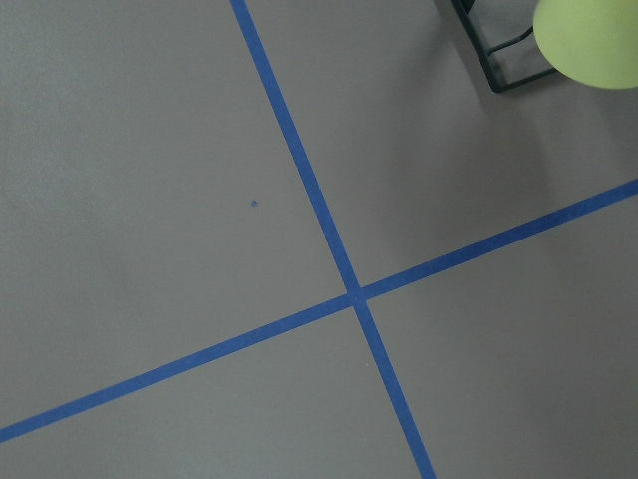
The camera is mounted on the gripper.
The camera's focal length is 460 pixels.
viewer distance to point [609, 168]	12.8 in.
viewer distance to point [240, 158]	13.5 in.
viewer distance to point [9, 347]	14.2 in.
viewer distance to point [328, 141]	13.3 in.
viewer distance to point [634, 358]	13.0 in.
